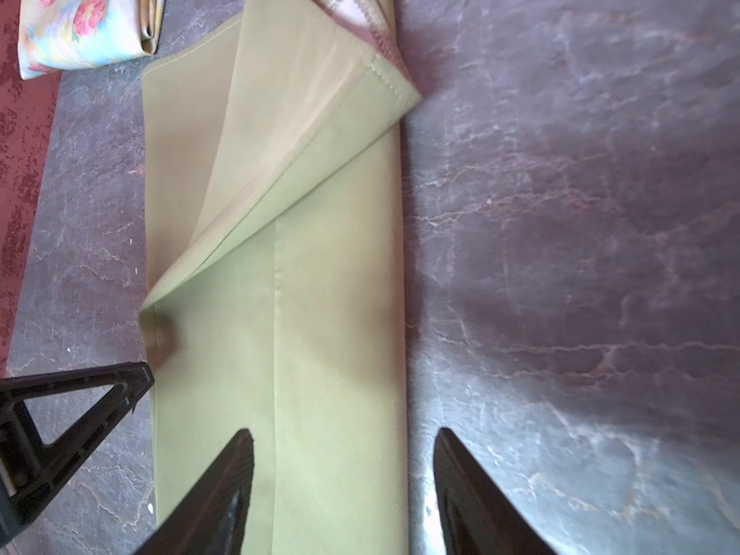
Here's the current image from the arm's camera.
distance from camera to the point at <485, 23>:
6.3 in
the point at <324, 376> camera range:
6.5 in
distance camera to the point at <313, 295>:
6.6 in
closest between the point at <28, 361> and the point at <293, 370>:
the point at <293, 370>
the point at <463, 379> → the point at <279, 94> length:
6.9 in
